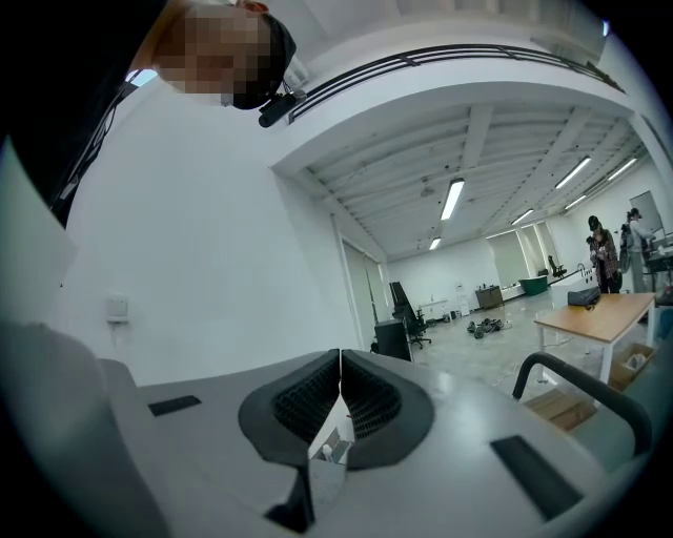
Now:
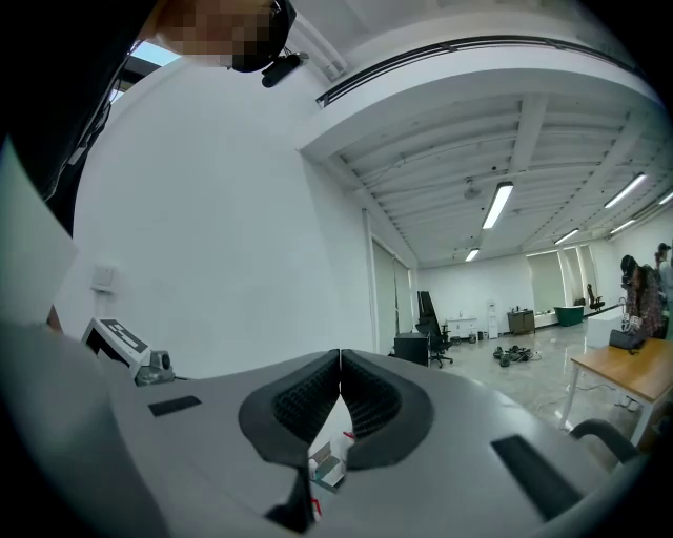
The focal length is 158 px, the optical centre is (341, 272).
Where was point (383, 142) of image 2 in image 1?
[345, 153]
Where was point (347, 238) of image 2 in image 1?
[320, 243]
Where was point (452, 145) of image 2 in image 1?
[407, 151]
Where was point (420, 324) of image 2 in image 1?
[395, 312]
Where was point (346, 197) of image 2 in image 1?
[315, 205]
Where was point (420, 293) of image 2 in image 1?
[392, 284]
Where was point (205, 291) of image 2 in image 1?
[213, 307]
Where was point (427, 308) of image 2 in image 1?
[400, 297]
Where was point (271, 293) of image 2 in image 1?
[266, 301]
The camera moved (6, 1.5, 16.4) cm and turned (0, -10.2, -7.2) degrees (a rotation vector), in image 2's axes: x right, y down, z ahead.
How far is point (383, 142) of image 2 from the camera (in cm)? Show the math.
In image 1: (345, 153)
Lens distortion: too large to triangulate
Depth ≈ 122.9 cm
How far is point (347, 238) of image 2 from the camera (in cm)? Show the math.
In image 1: (320, 243)
Lens distortion: small
Without the rotation = (320, 243) rotated by (0, 10.2, 7.2) degrees = (352, 243)
Disparity in x = 352 − 347 = 5 px, too small to triangulate
Depth ≈ 151.0 cm
